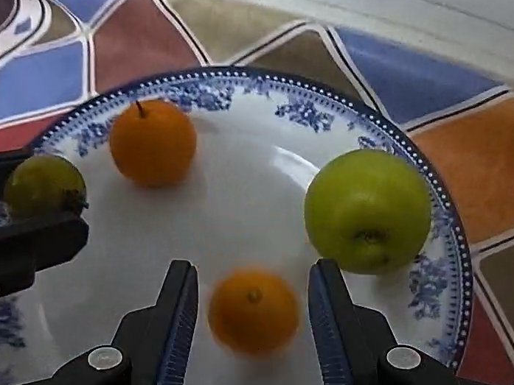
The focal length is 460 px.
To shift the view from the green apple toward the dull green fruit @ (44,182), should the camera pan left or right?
Left.

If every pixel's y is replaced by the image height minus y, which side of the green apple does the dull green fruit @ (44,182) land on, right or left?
Left.

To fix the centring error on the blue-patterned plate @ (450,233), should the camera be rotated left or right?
Right.

